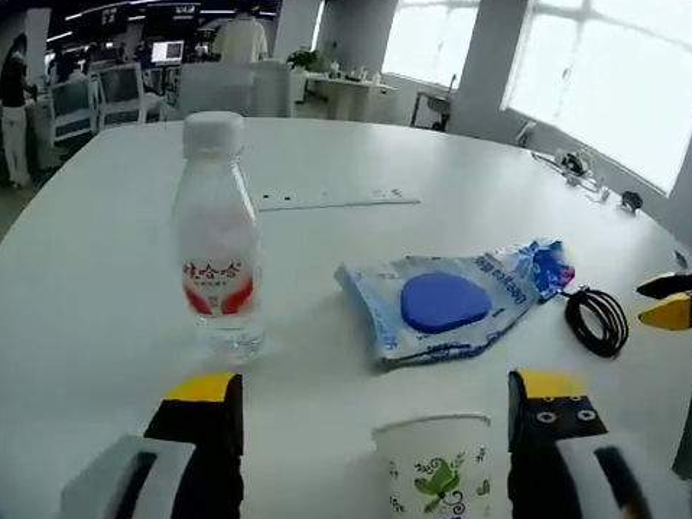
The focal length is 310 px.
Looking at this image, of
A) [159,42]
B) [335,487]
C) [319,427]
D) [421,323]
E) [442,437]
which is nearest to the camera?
[442,437]

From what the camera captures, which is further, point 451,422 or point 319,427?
point 319,427

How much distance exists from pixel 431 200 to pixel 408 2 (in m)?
4.51

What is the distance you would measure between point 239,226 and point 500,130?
9.608 feet

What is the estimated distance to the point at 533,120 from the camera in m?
2.03

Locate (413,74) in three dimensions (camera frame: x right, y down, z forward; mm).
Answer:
(850, -2433, 3416)

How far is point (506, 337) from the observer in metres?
0.28

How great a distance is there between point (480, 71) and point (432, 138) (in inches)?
89.02

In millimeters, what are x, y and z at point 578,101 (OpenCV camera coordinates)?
(1799, -1225, 1628)

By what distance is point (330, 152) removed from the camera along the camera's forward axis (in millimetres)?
656

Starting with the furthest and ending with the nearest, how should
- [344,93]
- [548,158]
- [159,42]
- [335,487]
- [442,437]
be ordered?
[344,93] > [159,42] > [548,158] > [335,487] > [442,437]

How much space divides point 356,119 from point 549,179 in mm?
2848

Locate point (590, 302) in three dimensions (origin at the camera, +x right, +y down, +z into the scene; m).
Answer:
(0.341, 0.068, 0.326)

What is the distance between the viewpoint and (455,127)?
289.0 cm

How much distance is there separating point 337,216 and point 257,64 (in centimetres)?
91.7

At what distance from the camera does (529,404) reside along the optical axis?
0.08m

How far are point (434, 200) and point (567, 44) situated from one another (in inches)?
99.18

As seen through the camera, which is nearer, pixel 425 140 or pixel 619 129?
pixel 425 140

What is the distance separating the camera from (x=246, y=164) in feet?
1.76

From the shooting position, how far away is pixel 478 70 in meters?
2.42

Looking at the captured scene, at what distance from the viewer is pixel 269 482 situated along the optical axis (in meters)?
0.15

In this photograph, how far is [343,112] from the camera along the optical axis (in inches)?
136.24
